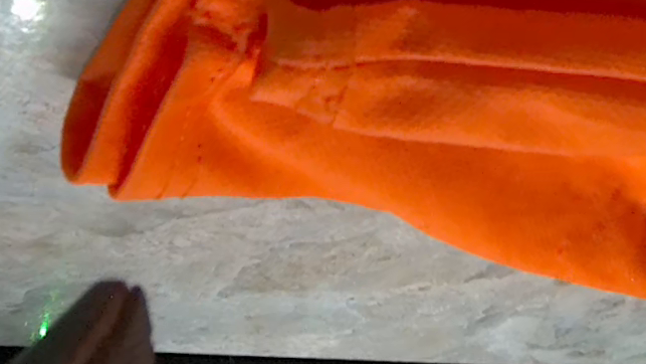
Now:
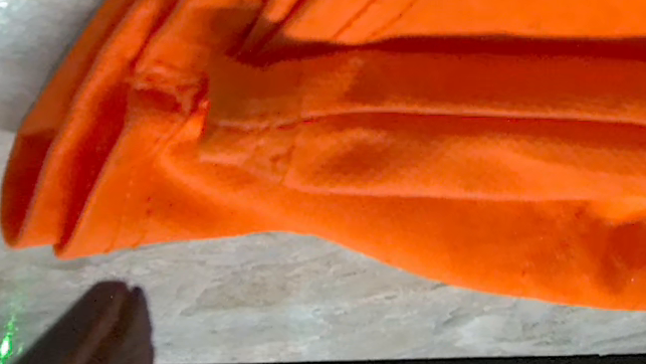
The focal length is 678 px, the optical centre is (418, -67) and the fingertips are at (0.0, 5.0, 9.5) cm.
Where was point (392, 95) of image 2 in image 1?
[439, 44]
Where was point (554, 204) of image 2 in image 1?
[591, 173]
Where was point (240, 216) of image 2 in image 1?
[284, 176]
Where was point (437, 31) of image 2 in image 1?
out of view
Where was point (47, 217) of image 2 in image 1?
[107, 154]
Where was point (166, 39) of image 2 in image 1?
out of view
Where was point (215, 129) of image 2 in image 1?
[272, 67]
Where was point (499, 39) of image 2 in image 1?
out of view
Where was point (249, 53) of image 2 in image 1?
out of view
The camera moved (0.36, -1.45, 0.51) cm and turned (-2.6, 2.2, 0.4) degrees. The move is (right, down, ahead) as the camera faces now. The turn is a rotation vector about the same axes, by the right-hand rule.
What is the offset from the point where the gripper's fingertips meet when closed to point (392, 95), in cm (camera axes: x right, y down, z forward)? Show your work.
Same point in image 1: (439, 44)
Lens distortion: small
Corrected for the turn = (439, 44) rotated by (2.6, -2.2, -0.4) degrees = (414, 13)
Disparity in y = 13 − 95 = -82 px
Pixels from centre = 13 − (-67) = 80 px
Depth = (focal length × move down − pixels from centre × move ahead) / disparity = (678 × (-1.45) − 80 × 0.51) / (-82) = (-983.1 − 40.8) / (-82) = -1023.9 / (-82) = 12.5 cm
Right of the camera ≈ -0.5 cm
Down from the camera ≈ 2.8 cm
From the fingertips = (right, down, depth) − fingertips = (-0.5, 2.8, 12.5) − (0.0, 5.0, 9.5) = (-0.5, -2.2, 3.0) cm
Between the fingers? no
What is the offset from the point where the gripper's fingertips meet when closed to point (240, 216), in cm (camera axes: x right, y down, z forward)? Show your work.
Same point in image 1: (284, 176)
Lens distortion: small
Corrected for the turn = (284, 176) rotated by (2.6, -2.2, -0.4) degrees = (261, 145)
Disparity in y = 145 − 216 = -71 px
Pixels from centre = 145 − (-67) = 212 px
Depth = (focal length × move down − pixels from centre × move ahead) / disparity = (678 × (-1.45) − 212 × 0.51) / (-71) = (-983.1 − 108.12) / (-71) = -1091.22 / (-71) = 15.4 cm
Right of the camera ≈ -4.0 cm
Down from the camera ≈ 6.0 cm
From the fingertips = (right, down, depth) − fingertips = (-4.0, 6.0, 15.4) − (0.0, 5.0, 9.5) = (-4.0, 1.0, 5.9) cm
Between the fingers? no
